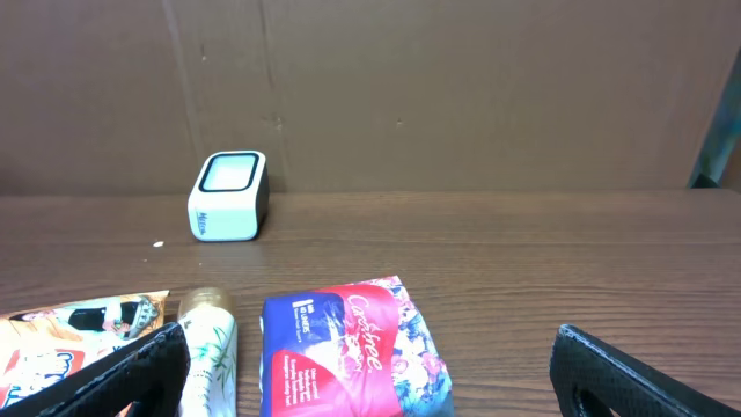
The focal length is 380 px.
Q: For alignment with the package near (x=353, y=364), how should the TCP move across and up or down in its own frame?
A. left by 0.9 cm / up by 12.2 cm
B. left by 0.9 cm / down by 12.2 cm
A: B.
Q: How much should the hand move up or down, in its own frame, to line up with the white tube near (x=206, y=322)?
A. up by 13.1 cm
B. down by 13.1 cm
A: B.
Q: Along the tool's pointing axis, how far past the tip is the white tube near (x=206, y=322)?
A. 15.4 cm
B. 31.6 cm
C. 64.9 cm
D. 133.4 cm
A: A.
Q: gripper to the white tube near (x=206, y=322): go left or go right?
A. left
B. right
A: A.
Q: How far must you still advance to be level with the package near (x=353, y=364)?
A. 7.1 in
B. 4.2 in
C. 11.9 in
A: B.
